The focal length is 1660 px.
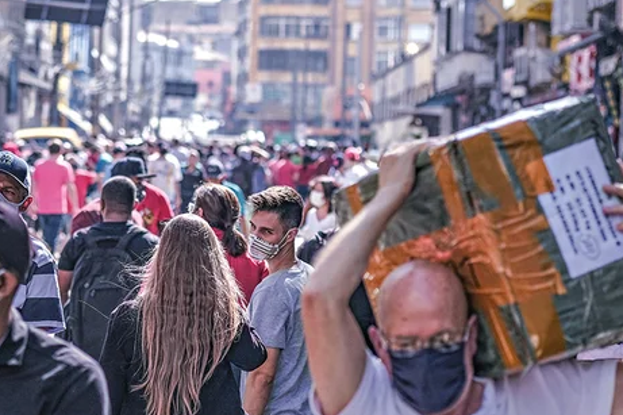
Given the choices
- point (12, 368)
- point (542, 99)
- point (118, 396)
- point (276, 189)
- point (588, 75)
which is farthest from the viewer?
point (542, 99)

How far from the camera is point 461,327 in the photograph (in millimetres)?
3612

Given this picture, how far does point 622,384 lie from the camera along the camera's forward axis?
3.94 metres

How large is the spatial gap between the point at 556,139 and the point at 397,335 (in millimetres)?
556

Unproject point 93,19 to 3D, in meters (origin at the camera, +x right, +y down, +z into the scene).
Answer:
(-6.74, -5.82, 51.21)

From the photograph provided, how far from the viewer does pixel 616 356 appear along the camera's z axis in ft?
20.6

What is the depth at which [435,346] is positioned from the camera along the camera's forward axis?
3.58 meters

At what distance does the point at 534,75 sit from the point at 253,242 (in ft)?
138

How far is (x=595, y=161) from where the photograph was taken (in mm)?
3724

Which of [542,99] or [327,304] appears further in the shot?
[542,99]

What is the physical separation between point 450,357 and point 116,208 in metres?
5.55

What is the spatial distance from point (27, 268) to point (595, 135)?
4.31ft

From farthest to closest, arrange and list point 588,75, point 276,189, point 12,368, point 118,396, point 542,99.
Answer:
point 542,99, point 588,75, point 276,189, point 118,396, point 12,368

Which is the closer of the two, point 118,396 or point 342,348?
point 342,348

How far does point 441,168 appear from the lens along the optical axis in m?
3.61

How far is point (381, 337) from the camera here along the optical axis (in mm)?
3707

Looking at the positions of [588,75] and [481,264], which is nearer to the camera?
[481,264]

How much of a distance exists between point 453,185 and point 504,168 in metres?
0.12

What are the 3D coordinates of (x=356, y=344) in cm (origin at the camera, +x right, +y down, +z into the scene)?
(10, 30, 366)

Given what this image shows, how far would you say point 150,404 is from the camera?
18.3ft

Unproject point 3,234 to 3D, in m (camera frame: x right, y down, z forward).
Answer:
(-0.68, 0.06, 3.63)

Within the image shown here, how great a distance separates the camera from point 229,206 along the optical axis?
8.37 metres

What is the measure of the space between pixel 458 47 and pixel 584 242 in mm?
60591
